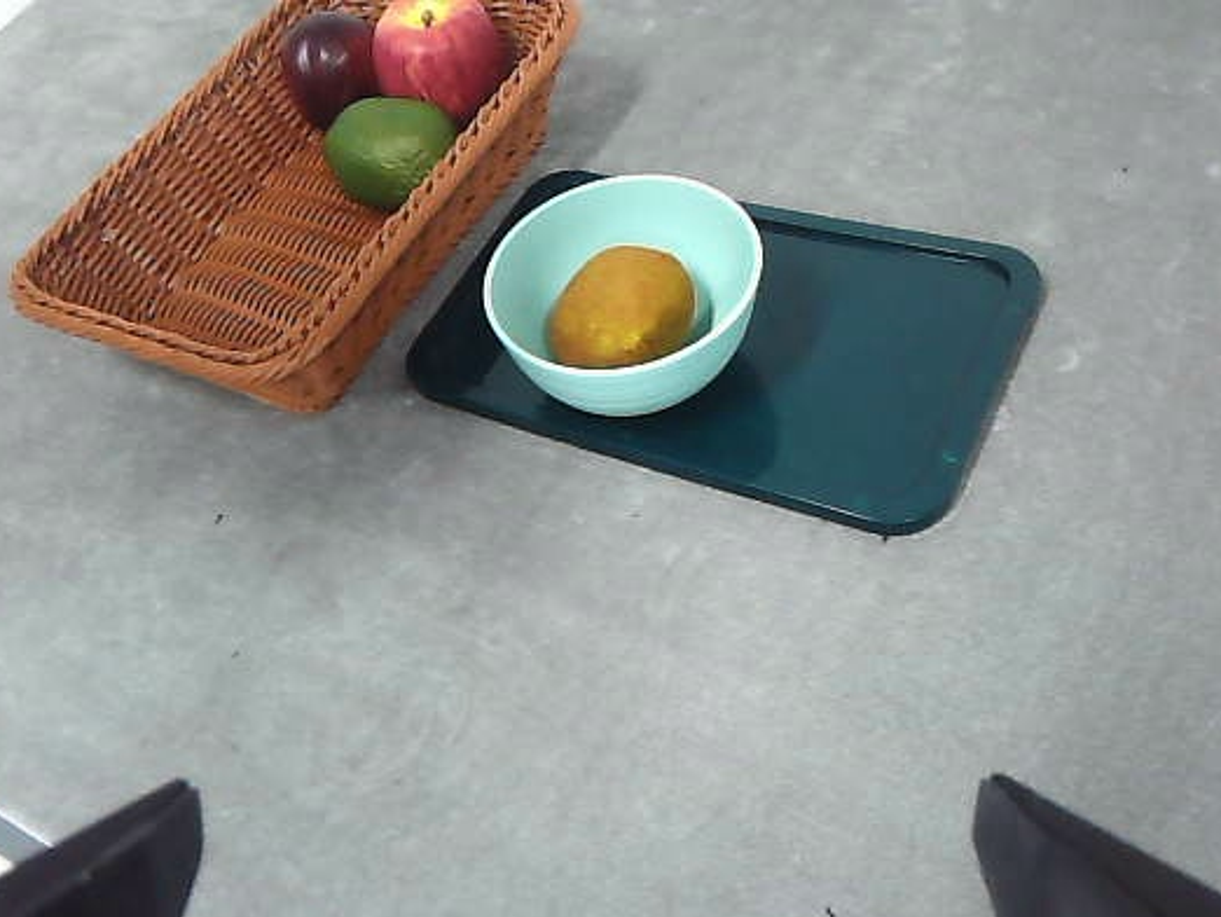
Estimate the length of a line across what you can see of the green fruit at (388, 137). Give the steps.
Real size ≈ 6.0 cm
Edge pixels: (345, 190), (420, 100)
Size in pixels = √((420 - 345)² + (190 - 100)²) = 117 px
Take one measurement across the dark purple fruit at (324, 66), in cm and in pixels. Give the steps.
Real size ≈ 5.2 cm
Edge pixels: (290, 86), (370, 40)
Size in pixels = √((370 - 290)² + (86 - 40)²) = 92 px
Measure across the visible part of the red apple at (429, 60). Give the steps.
Real size ≈ 7.3 cm
Edge pixels: (373, 60), (511, 60)
Size in pixels = 511 - 373 = 138 px
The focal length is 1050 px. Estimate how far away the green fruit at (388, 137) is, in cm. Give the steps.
Depth = focal length × real size / size in pixels = 1050 × 6.0 / 117 = 53.8 cm
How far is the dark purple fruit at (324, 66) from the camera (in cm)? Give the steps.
Depth = focal length × real size / size in pixels = 1050 × 5.2 / 92 = 59.3 cm
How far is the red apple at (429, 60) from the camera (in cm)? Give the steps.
Depth = focal length × real size / size in pixels = 1050 × 7.3 / 138 = 55.5 cm
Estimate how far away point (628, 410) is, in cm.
46.0
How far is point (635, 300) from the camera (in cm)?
45.4
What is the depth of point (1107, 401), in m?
0.440
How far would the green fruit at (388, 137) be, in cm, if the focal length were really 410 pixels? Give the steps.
Depth = focal length × real size / size in pixels = 410 × 6.0 / 117 = 21.0 cm
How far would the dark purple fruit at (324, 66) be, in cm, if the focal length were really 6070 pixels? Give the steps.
Depth = focal length × real size / size in pixels = 6070 × 5.2 / 92 = 343.1 cm
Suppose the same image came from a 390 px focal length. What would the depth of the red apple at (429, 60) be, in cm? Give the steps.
Depth = focal length × real size / size in pixels = 390 × 7.3 / 138 = 20.6 cm
